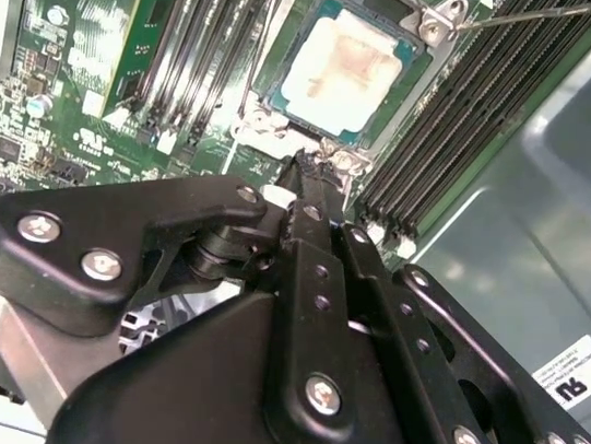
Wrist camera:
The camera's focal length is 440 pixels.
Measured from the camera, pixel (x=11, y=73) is 0.193 m away.
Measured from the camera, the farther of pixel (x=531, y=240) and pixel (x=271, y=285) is pixel (x=531, y=240).
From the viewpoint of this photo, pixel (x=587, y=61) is 0.193 m away.
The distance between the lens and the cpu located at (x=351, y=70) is 0.187 m.
